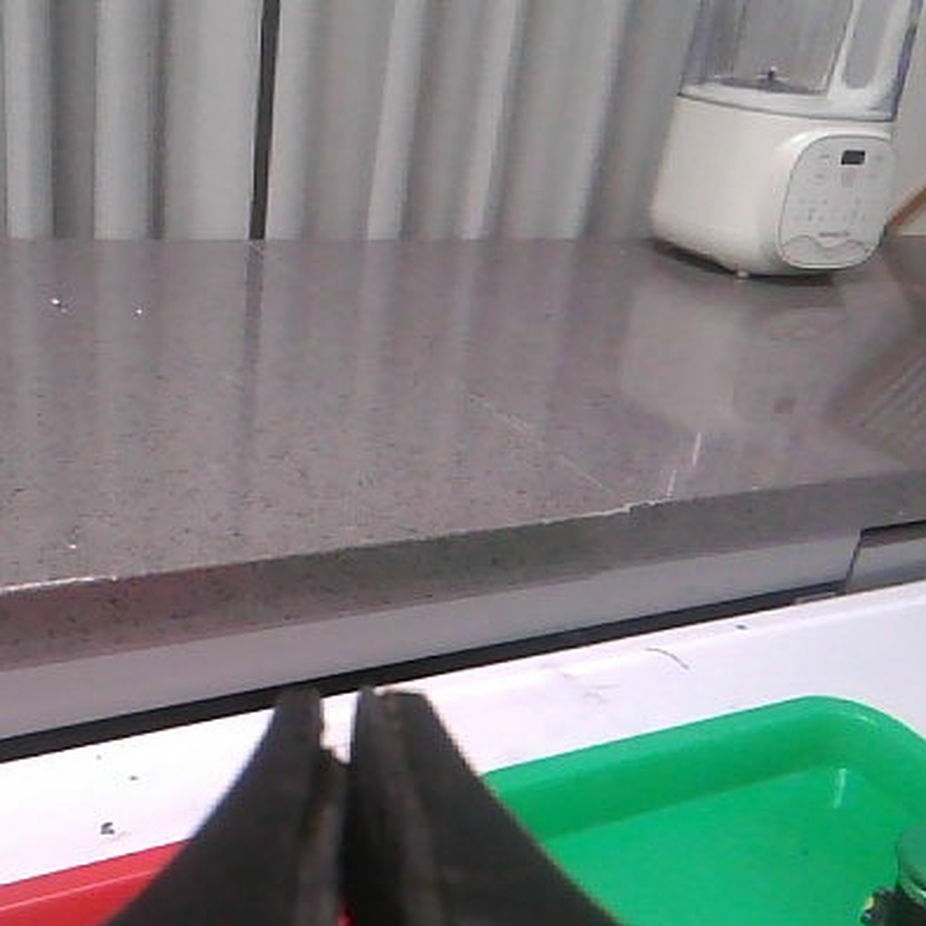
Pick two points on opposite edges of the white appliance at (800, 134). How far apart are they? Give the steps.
Real size ≈ 24.0 cm
Opposite edges: (673, 117), (895, 147)
Apparent size = √((895 − 673)² + (147 − 117)²) = 224 px
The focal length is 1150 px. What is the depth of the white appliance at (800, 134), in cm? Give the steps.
Distance from the camera = focal length × real size / apparent size = 1150 × 24.0 / 224 = 123.2 cm
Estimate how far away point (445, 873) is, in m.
0.081
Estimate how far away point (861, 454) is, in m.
0.751
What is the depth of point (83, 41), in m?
1.070
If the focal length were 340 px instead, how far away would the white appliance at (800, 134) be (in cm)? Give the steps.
Distance from the camera = focal length × real size / apparent size = 340 × 24.0 / 224 = 36.4 cm
